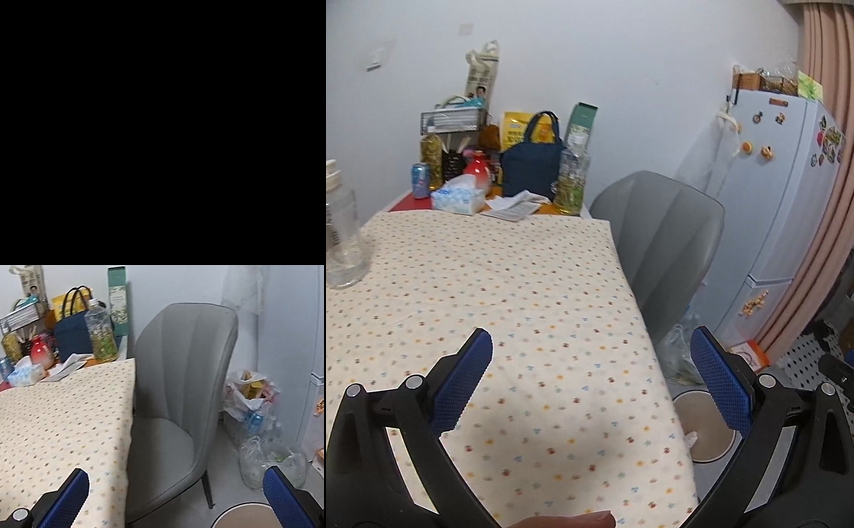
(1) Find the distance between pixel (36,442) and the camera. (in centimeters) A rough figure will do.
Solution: 43
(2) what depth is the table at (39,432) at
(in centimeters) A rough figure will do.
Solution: 46
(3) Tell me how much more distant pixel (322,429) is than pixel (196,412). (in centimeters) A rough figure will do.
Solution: 21
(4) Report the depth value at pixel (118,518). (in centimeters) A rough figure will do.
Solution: 29
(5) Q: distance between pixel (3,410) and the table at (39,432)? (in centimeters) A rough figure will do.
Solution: 26
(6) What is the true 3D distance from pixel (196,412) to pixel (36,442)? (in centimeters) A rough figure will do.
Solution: 48
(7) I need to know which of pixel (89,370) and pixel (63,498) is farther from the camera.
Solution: pixel (89,370)
